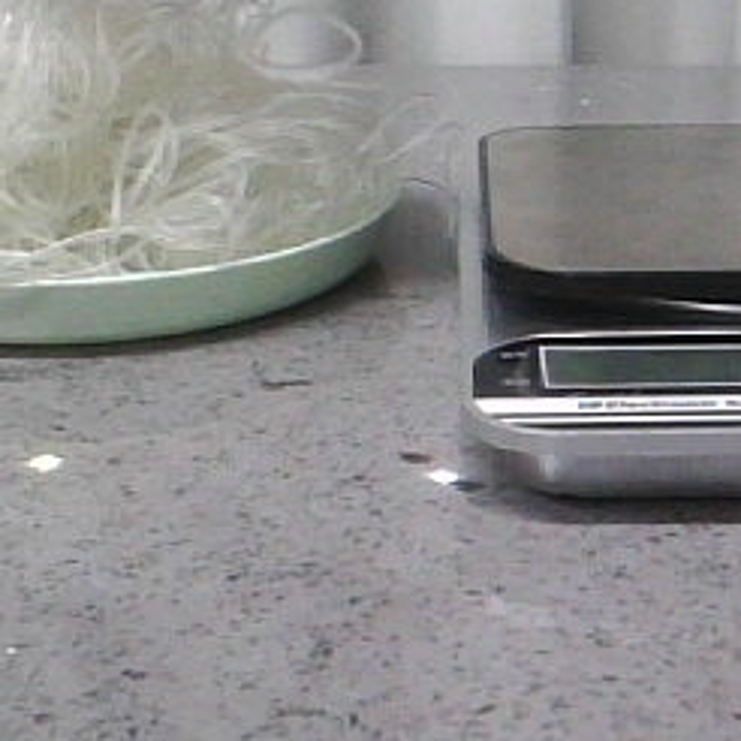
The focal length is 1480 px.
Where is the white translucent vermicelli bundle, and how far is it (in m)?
(49, 106), 0.773 m
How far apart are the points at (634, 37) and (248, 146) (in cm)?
49.4
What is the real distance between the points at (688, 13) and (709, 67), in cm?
3.2
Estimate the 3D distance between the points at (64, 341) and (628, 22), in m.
0.539
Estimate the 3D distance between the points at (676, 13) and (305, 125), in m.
0.481
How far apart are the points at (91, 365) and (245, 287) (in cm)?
4.4
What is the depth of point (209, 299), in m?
0.381
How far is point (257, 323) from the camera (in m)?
0.395
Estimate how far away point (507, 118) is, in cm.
77.5
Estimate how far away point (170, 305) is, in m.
0.376
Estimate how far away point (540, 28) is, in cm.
75.3
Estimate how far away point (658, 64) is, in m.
0.833
